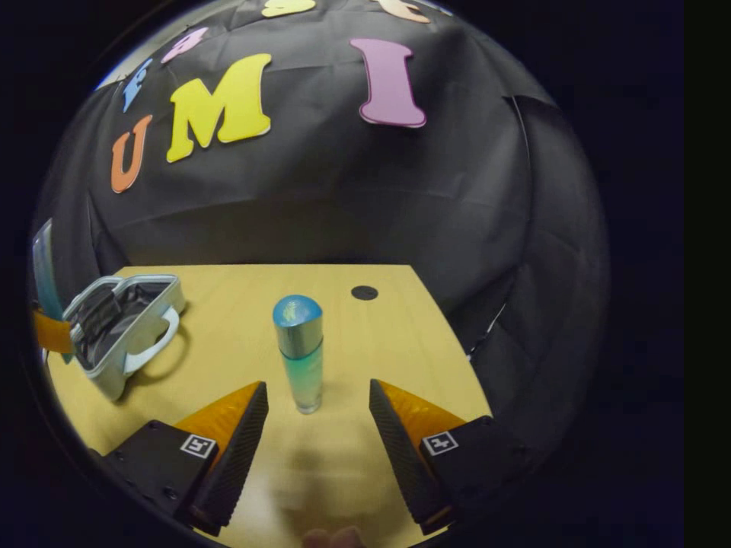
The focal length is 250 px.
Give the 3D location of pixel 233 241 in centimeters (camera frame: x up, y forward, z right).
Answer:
(11.4, 63.6, -36.8)

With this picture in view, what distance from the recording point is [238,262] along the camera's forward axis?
2.204 ft

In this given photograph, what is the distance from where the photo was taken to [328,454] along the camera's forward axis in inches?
7.84

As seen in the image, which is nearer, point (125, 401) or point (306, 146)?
point (125, 401)

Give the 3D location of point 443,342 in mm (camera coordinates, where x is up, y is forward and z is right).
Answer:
(-126, 398, 138)

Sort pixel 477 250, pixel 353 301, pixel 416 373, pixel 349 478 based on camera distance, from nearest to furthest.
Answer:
pixel 349 478 → pixel 416 373 → pixel 353 301 → pixel 477 250

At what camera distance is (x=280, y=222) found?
625 mm

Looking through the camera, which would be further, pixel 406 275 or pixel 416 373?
pixel 406 275

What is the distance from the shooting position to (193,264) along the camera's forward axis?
65.3 cm

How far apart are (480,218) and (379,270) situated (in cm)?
36.1

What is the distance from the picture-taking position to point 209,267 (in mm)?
610

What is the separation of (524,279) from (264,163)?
2.960ft

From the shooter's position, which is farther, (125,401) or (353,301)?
(353,301)

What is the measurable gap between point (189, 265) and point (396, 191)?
66.8 centimetres

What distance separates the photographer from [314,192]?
1.953 feet

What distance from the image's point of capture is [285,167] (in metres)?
0.550

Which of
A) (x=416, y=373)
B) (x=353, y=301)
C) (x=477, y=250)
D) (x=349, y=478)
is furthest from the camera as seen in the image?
(x=477, y=250)

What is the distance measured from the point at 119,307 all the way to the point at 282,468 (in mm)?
522

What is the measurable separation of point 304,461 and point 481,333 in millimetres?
926

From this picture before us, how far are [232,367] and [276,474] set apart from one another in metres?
0.194

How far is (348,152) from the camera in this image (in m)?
0.550

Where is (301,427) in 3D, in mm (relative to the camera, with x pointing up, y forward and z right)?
(-199, 229, -64)

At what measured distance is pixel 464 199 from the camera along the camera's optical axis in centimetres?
64.4
